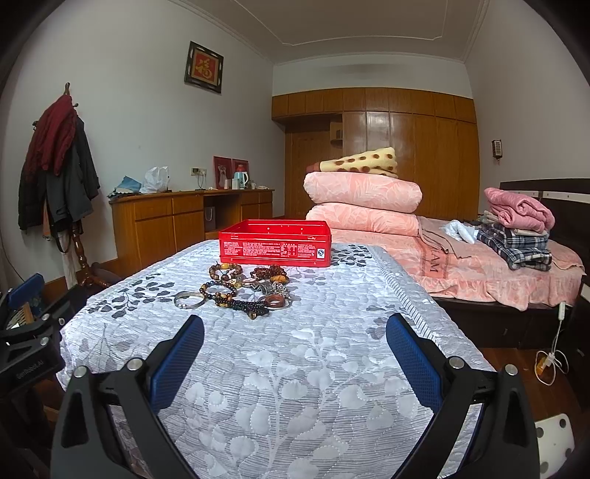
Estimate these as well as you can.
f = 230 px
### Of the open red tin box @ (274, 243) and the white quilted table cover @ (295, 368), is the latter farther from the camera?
No.

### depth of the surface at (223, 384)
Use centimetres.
16.3 centimetres.

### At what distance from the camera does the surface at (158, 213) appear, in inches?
61.4 inches.

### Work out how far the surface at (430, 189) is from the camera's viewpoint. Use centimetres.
299.5 centimetres.

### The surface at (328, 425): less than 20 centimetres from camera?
Yes.

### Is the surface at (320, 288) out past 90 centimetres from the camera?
No.

